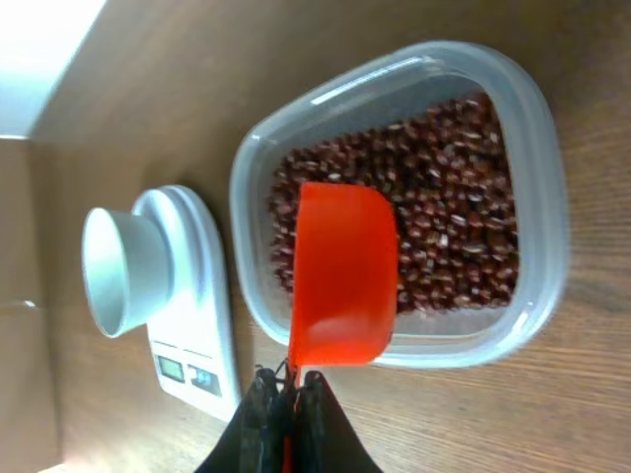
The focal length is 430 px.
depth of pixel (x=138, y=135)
52.0 cm.
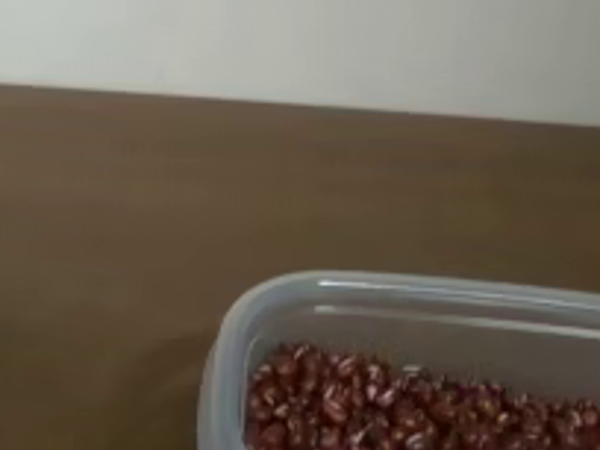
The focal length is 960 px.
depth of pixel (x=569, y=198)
55.1 cm.
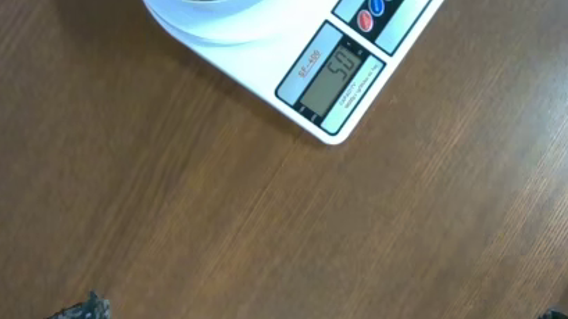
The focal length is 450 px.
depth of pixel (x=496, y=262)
32.5 cm.
